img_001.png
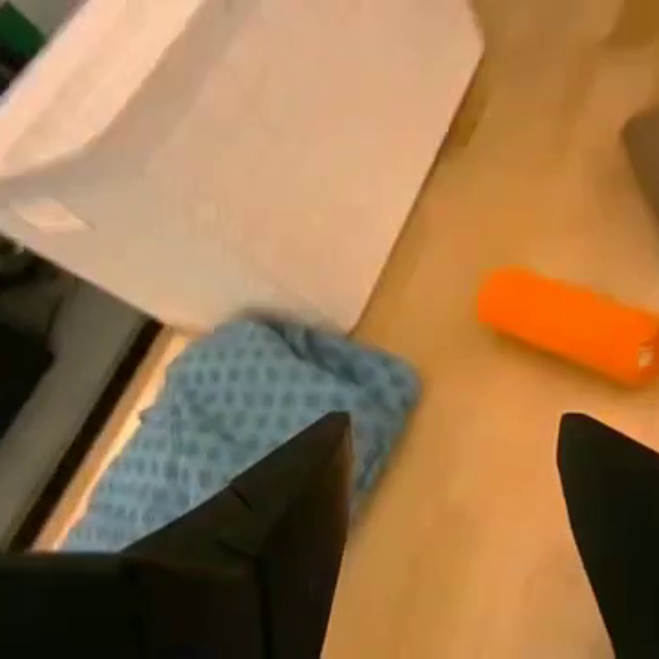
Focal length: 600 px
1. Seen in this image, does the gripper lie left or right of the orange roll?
left
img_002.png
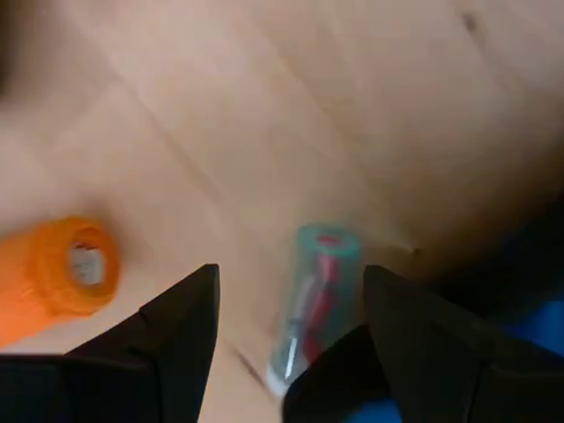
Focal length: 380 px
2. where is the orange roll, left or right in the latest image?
left
